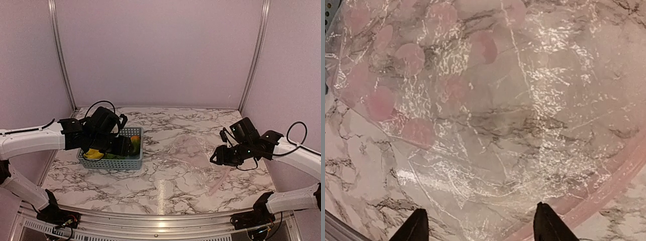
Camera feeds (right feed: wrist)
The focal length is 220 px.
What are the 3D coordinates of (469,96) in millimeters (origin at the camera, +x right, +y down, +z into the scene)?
(-16, -23, 218)

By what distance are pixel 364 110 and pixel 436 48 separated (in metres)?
0.13

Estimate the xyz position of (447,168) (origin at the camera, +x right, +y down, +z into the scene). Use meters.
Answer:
(-0.039, 0.050, 0.229)

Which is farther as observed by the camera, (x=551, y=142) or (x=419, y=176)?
(x=419, y=176)

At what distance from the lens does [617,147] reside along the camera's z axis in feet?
0.58

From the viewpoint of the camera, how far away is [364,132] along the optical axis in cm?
26.7

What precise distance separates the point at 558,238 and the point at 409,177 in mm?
212

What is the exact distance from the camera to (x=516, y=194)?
20.7 cm

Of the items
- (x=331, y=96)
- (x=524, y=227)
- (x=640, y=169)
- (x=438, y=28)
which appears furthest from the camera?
(x=331, y=96)

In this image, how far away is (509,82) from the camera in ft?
0.67

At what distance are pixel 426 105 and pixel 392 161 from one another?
8.5cm

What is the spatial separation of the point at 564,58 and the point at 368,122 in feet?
0.80

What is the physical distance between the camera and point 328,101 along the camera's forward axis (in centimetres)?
29.5

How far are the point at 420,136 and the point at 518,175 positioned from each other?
0.369ft

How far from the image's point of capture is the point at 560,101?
0.626 ft

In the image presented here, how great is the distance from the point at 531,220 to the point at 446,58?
18.4 centimetres

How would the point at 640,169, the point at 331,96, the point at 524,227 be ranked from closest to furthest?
the point at 640,169 → the point at 524,227 → the point at 331,96

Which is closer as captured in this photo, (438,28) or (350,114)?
(438,28)

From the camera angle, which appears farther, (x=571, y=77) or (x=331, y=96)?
(x=331, y=96)

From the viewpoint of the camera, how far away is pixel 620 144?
0.574 ft

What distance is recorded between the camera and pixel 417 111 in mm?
238

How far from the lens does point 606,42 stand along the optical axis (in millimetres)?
174

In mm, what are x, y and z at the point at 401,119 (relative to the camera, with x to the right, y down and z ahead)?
(-96, 0, 245)
